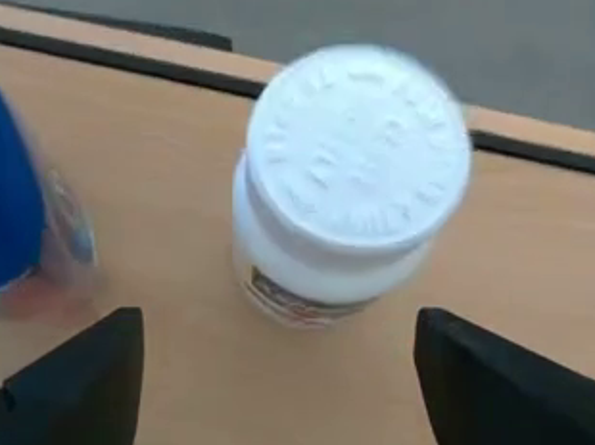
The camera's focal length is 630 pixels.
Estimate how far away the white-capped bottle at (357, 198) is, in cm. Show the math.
Actual size ≈ 4.3 cm
Edge pixels: (246, 126), (429, 244)
Apparent size = √((429 - 246)² + (244 - 126)²) = 218 px
Depth = focal length · actual size / apparent size = 630 · 4.3 / 218 = 12.4 cm
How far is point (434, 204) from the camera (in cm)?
12.1
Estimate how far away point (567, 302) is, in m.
0.209
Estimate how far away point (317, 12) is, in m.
1.283
